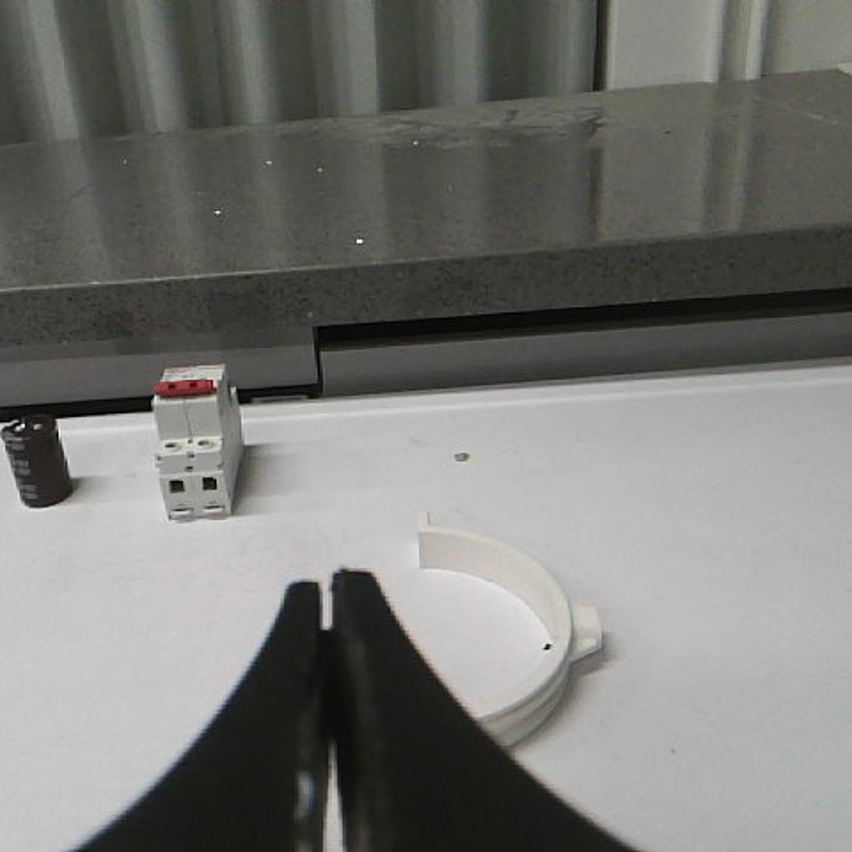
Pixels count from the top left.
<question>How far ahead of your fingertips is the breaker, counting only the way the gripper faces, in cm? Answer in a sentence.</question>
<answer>In the pointing direction, the distance still to close between the jaws and the breaker is 33.6 centimeters.</answer>
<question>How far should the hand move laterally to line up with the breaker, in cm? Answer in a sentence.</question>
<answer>In the left-right direction, the breaker is displaced from the claw by 7.3 centimeters to the left.</answer>
